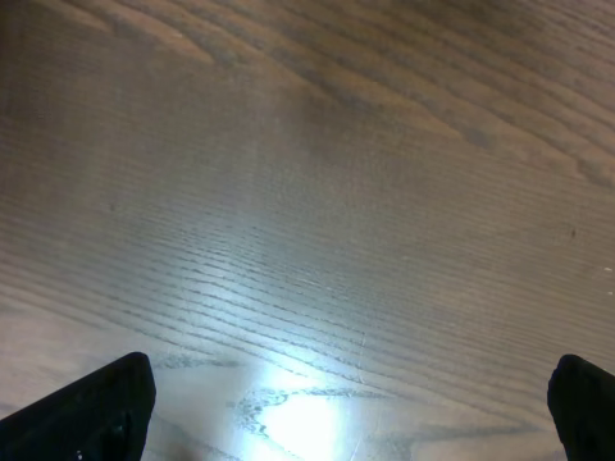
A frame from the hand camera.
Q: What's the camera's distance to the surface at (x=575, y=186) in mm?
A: ~259 mm
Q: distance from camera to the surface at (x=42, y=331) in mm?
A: ~287 mm
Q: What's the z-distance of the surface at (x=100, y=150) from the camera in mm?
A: ~266 mm
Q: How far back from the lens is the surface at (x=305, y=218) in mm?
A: ~269 mm
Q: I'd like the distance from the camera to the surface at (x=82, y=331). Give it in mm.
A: ~286 mm
